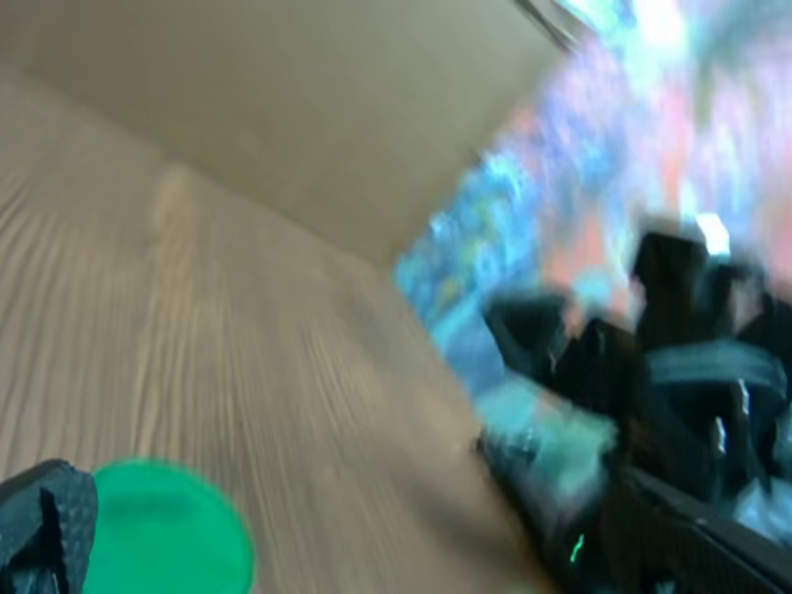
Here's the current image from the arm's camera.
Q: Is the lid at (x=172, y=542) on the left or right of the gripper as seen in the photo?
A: left
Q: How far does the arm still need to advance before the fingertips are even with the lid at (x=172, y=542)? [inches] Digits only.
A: 1.9
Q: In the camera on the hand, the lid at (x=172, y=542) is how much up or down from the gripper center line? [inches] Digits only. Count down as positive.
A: +2.9
